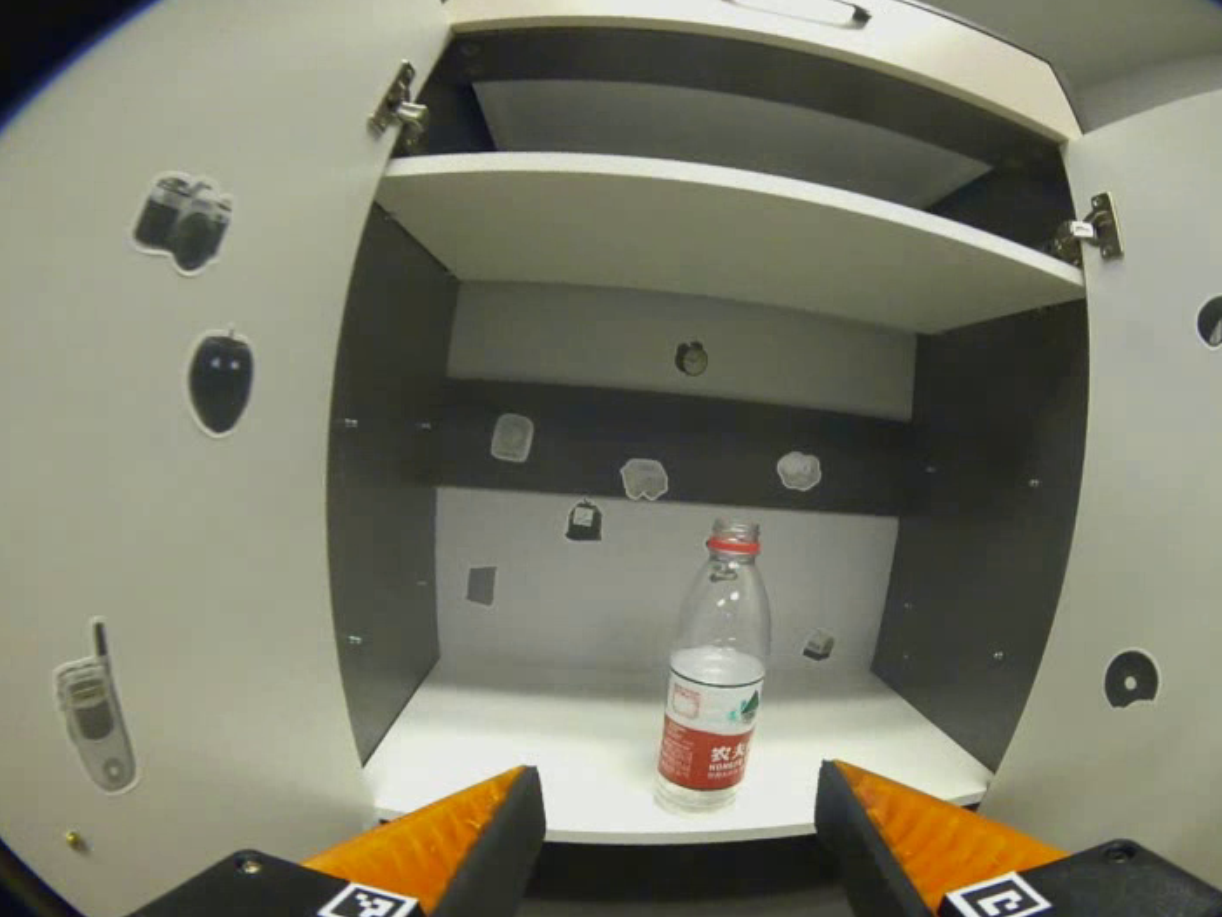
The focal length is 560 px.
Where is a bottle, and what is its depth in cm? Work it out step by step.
Position in the image: (722, 644)
Opposite edges: (669, 659), (763, 675)
Size in pixels = sqrt((763 - 669)^2 + (675 - 659)^2) = 95 px
Real size: about 5.7 cm
Depth = focal length * real size / size in pixels = 560 * 5.7 / 95 = 33.6 cm
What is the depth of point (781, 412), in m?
0.572
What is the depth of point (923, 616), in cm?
53.0
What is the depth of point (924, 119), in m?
0.316
